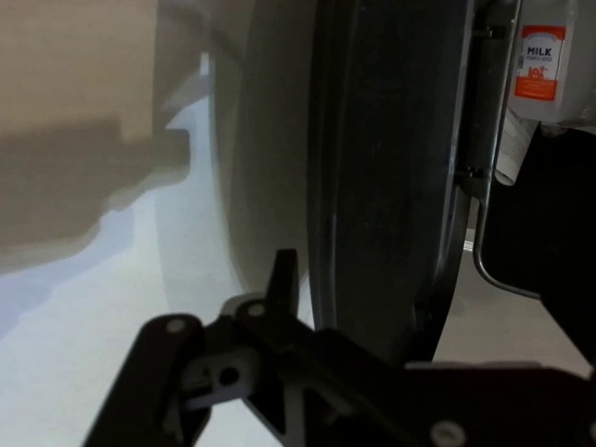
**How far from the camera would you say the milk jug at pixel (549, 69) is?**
0.622 m.

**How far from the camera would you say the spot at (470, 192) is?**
0.445 m.

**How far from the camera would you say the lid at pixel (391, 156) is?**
0.336 m.

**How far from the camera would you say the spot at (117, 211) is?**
0.180 m.

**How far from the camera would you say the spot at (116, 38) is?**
0.161 m.

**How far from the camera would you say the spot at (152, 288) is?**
0.202 m.

